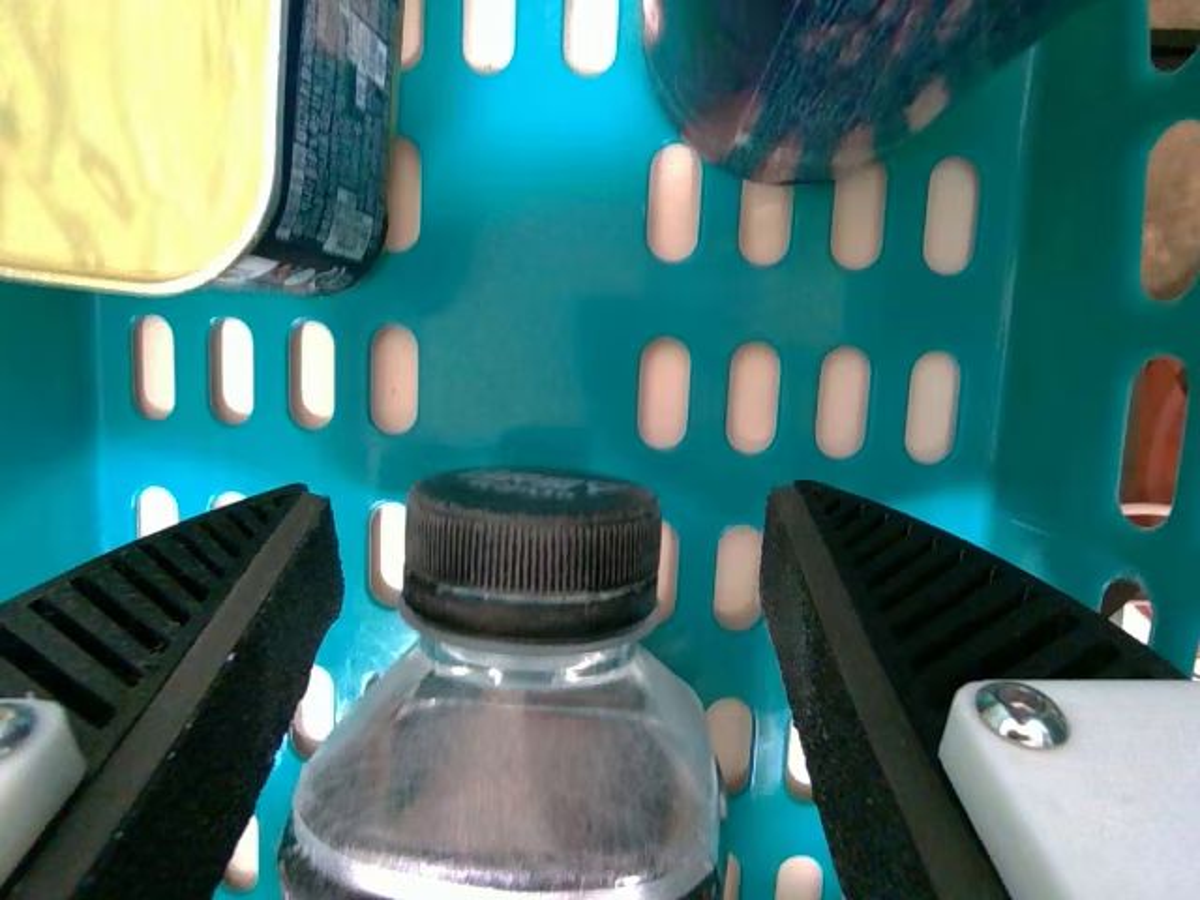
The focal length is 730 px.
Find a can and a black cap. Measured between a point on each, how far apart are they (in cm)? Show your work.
Can: at (190, 145), depth: about 10.2 cm
Black cap: at (518, 554), depth: about 9.7 cm
Gap across the image: about 7.3 cm
Depth gap = 10.2 - 9.7 = 0.5 cm
Total distance = sqrt(gap across the image^2 + depth gap^2) = sqrt(7.3^2 + 0.5^2) = 7.3 cm
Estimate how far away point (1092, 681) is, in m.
0.069
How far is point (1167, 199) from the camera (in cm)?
11.0
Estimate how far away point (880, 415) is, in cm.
14.8
